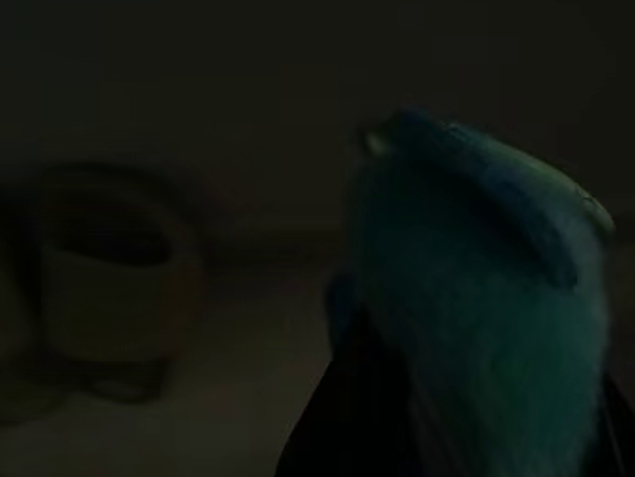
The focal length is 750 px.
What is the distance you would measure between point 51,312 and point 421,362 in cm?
51.4

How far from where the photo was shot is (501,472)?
0.062 meters

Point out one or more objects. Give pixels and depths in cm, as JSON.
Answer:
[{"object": "fluffy teal keychain pendant", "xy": [481, 327], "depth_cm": 6.5}]

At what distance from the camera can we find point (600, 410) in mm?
64

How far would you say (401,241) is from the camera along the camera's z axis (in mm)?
71

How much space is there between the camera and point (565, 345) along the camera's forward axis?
0.209 feet

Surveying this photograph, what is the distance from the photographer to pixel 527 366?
0.207 feet

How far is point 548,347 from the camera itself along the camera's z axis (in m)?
0.063

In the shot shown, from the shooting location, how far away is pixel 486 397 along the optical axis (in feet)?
0.207

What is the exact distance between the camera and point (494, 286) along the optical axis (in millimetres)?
66

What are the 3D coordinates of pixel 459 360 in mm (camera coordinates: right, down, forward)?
(12, 11, 65)

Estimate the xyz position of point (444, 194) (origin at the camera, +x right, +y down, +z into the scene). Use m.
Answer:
(0.012, -0.004, 0.071)
